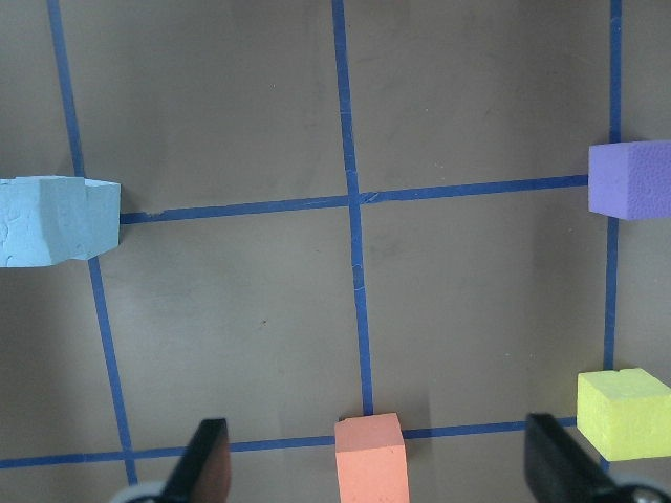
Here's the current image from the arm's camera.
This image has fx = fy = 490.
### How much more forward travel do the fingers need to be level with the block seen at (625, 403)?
249 millimeters

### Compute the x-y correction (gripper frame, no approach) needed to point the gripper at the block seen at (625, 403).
235 millimeters to the right, 102 millimeters down

